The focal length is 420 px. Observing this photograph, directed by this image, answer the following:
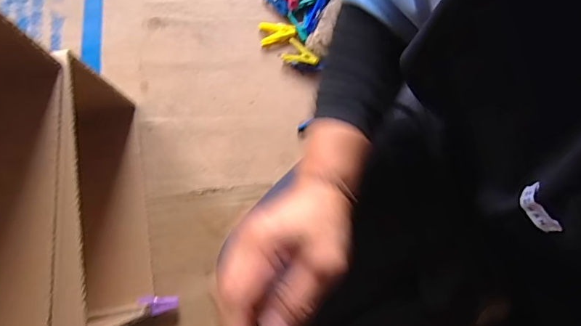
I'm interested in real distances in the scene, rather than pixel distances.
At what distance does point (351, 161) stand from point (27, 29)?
0.588 metres

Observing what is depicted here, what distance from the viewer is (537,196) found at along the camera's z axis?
0.858ft

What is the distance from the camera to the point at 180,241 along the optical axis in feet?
1.950

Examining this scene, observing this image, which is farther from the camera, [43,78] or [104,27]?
[104,27]

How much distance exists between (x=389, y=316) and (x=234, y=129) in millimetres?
333

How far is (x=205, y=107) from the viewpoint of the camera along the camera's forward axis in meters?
0.626

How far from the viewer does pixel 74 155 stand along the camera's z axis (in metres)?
0.415

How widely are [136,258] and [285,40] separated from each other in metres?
0.382

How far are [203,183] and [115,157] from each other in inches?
5.09

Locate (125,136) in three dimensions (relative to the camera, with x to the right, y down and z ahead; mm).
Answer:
(-237, -38, 606)

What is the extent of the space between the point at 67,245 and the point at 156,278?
0.199 metres

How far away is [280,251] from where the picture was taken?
0.276 meters

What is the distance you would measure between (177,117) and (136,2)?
198 millimetres

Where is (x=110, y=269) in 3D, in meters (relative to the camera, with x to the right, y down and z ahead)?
(-0.240, 0.141, 0.572)

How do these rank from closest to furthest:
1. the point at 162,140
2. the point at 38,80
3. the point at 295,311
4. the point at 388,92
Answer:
the point at 295,311 → the point at 388,92 → the point at 38,80 → the point at 162,140

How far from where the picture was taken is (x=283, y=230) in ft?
0.929

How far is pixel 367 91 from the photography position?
331 mm

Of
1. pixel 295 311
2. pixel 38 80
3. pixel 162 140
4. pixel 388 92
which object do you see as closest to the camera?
pixel 295 311

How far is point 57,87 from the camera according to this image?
1.360 feet

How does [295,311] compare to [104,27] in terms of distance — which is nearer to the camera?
[295,311]

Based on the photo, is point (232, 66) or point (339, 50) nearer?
point (339, 50)

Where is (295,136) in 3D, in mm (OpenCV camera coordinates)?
(8, -40, 617)

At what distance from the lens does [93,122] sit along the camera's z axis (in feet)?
1.936
